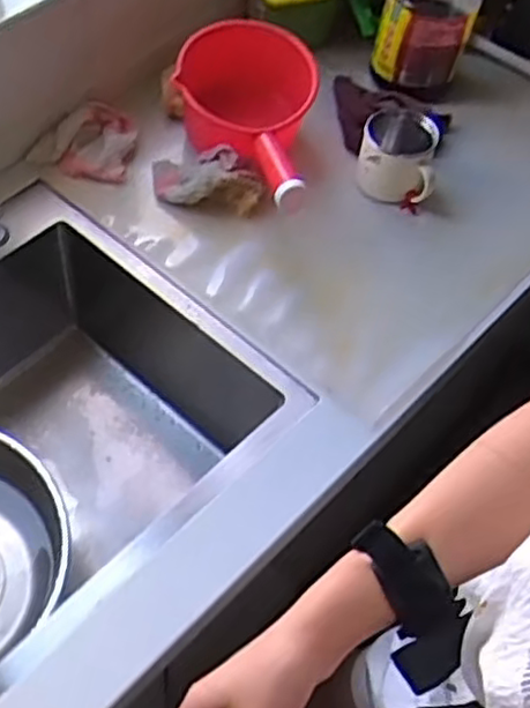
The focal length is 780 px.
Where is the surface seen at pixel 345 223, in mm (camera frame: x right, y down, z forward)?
(101, -165, 1025)

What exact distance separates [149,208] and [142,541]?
0.423 meters

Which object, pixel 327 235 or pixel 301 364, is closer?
pixel 301 364

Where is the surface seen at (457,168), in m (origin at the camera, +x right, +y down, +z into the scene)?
(0.249, -0.241, 1.070)

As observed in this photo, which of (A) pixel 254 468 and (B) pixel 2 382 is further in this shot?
(B) pixel 2 382

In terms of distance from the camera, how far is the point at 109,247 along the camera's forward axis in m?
0.926

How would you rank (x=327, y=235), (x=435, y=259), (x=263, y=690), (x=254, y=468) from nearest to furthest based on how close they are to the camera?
(x=263, y=690) → (x=254, y=468) → (x=327, y=235) → (x=435, y=259)

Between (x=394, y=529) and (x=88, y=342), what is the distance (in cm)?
67.8

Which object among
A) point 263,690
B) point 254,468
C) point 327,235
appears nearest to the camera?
point 263,690

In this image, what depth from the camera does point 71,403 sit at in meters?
1.028

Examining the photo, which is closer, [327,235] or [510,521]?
[510,521]

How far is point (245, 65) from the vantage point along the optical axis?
108.0 centimetres

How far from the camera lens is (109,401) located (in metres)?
1.043

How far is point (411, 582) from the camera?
460 mm

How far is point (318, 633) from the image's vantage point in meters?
0.453

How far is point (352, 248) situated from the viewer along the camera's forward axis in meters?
1.041

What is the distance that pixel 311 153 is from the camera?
1.004m

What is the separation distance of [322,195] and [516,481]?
618mm

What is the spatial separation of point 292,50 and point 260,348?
44.2cm

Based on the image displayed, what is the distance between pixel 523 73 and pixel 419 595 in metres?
0.972

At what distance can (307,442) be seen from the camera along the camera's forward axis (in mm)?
788

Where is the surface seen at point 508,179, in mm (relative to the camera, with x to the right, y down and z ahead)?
(333, -238, 1136)

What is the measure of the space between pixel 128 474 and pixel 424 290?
0.508 m
